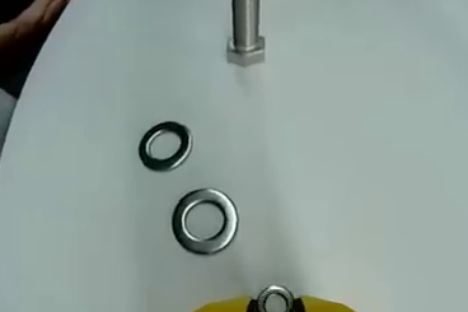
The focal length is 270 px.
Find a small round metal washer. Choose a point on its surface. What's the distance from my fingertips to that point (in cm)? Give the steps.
Where the fingertips would meet: pixel (285, 289), depth: about 12.8 cm
Small round metal washer: pixel (201, 196), depth: about 15.0 cm
Forward = object depth - fingertip depth = 15.0 - 12.8 = 2.2 cm
Right of the fingertips: about -4.6 cm
Down from the fingertips: about -4.6 cm
Total distance = sqrt(forward^2 + right^2 + down^2) = sqrt(2.2^2 + (-4.6)^2 + (-4.6)^2) = 6.9 cm
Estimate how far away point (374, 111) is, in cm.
18.4
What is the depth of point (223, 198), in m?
0.15
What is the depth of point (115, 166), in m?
0.16
